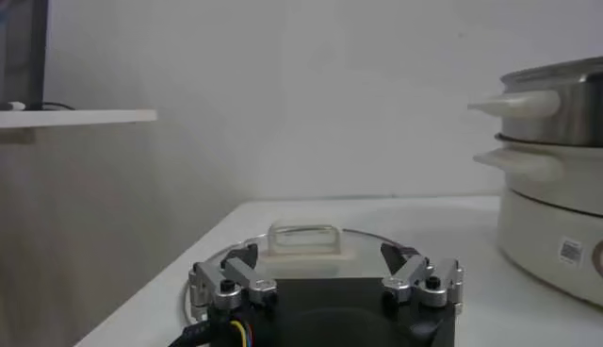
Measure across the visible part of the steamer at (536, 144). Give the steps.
Actual size ≈ 20.3 cm
Edge pixels: (536, 69), (536, 275)
Size in pixels = 275 - 69 = 206 px
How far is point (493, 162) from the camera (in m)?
0.33
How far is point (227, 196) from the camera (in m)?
0.74
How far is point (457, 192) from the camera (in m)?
0.66
